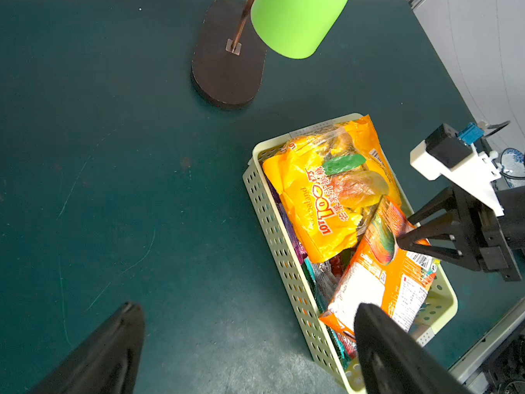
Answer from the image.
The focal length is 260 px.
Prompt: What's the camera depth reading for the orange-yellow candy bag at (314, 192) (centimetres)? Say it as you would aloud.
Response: thirty-one centimetres

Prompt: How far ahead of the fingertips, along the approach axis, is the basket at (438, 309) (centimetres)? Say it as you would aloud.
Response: seventeen centimetres

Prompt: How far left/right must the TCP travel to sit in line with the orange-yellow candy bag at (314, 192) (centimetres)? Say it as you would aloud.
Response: right eight centimetres

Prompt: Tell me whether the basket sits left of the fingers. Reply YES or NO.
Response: NO

